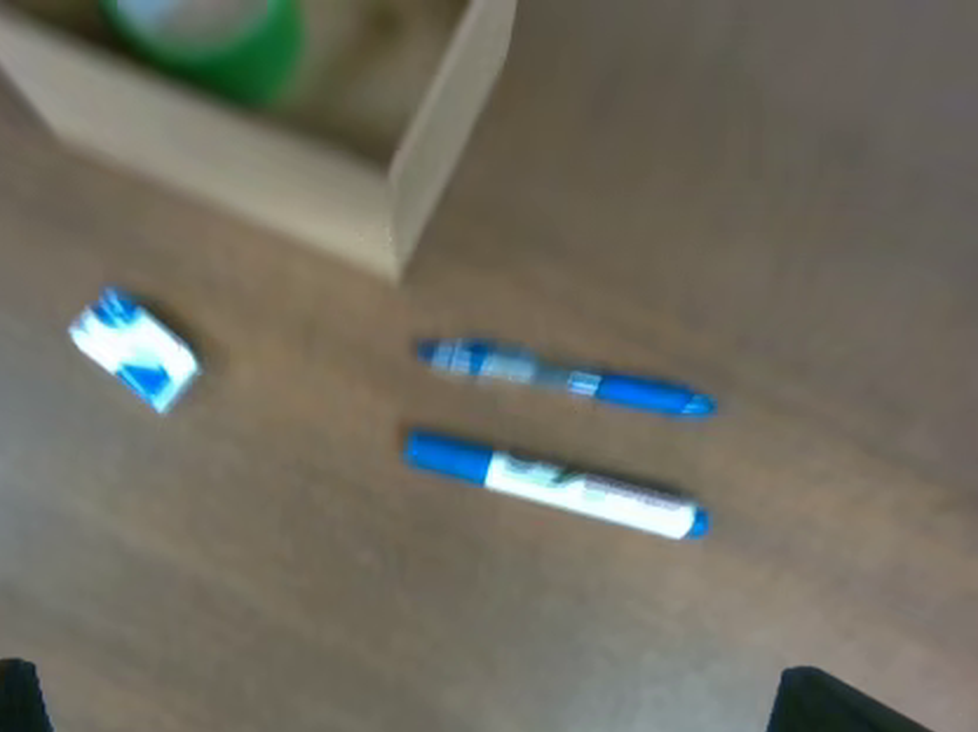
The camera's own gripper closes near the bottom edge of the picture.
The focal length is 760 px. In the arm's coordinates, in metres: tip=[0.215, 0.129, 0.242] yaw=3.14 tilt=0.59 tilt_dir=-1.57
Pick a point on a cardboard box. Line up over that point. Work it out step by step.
Cardboard box: at (310, 179)
Where the gripper would land: (412, 586)
Error right in the picture ≈ -0.041 m
Error up in the picture ≈ 0.160 m
Picture right, in the arm's axes = (cos(yaw), sin(yaw)) = (cos(3.14), sin(3.14)) = (-1.000, 0.002)
Picture up, in the arm's axes = (-sin(yaw), cos(yaw)) = (-0.002, -1.000)
Move = error right × picture right + error up × picture up = -0.041 × (-1.000, 0.002) + 0.160 × (-0.002, -1.000) = (0.041, -0.160) m
Goal = tip + move = (0.215, 0.129) + (0.041, -0.160) = (0.256, -0.031) m
Distance to move = √(0.041² + (-0.160)²) = 0.165 m
Lined up before the move (within 0.02 m)? 0.165 ≥ 0.02, so no
